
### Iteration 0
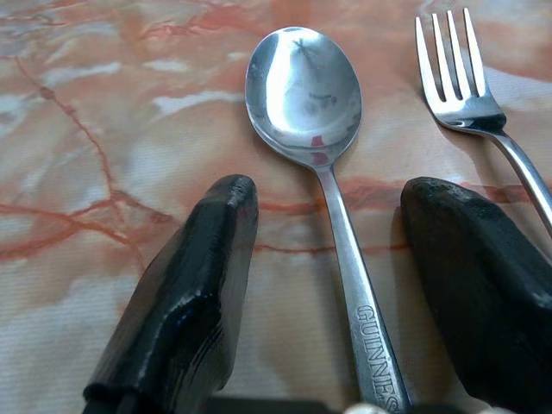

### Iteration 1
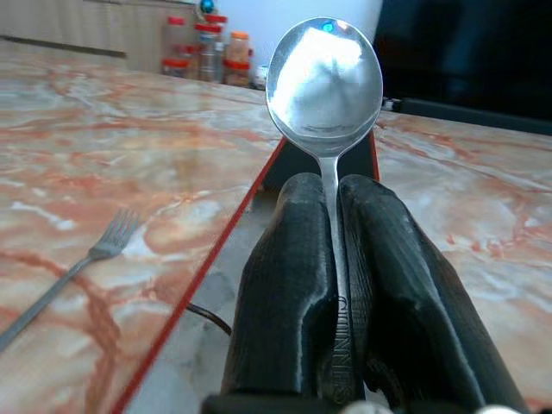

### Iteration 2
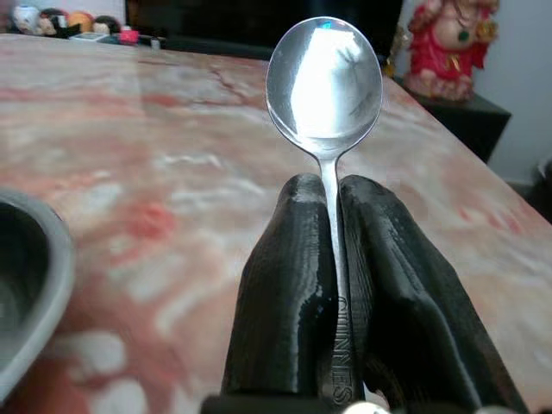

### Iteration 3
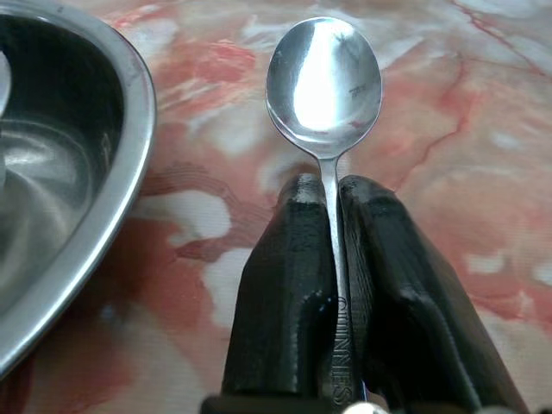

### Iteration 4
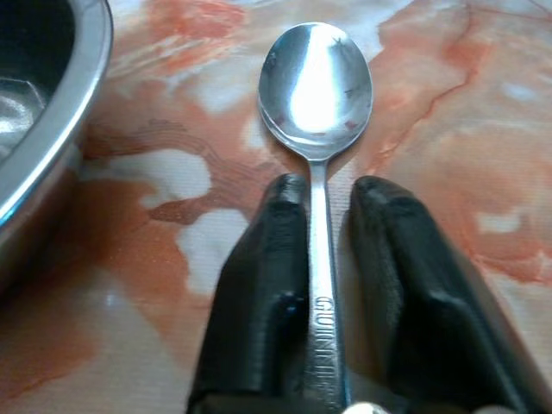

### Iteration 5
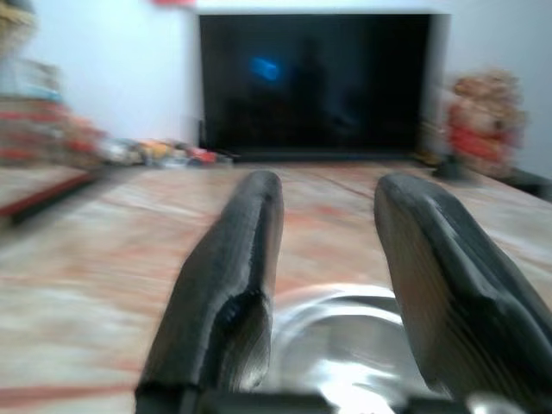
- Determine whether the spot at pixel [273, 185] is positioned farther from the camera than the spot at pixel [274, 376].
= no
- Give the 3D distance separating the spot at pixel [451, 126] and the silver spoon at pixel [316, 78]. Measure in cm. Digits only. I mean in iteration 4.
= 5.5
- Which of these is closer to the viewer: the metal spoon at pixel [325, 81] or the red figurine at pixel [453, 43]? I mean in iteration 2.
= metal spoon
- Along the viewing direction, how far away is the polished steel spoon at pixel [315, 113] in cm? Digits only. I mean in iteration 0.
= 12.4
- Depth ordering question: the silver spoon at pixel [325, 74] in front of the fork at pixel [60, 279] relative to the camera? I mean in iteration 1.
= yes
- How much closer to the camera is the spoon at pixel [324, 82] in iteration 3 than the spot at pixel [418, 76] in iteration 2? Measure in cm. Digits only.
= 124.6
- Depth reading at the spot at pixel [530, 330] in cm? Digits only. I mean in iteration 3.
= 10.2
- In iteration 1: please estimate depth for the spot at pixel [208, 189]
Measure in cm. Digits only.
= 39.6
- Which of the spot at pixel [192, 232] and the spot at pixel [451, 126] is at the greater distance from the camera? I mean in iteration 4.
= spot at pixel [451, 126]
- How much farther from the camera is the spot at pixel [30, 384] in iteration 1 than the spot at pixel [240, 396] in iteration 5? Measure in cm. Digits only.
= 12.5
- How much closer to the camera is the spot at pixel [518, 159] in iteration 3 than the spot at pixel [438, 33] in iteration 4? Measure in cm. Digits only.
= 2.3
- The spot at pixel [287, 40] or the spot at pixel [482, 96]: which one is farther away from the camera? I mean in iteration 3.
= spot at pixel [482, 96]
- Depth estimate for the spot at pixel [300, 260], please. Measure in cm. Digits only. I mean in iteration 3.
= 6.0
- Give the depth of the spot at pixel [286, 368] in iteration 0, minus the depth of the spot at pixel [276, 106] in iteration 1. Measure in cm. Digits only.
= -3.6
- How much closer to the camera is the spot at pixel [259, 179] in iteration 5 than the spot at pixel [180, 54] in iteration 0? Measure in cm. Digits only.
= 8.2
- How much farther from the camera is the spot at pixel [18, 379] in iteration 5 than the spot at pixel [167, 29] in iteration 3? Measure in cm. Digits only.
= 3.6
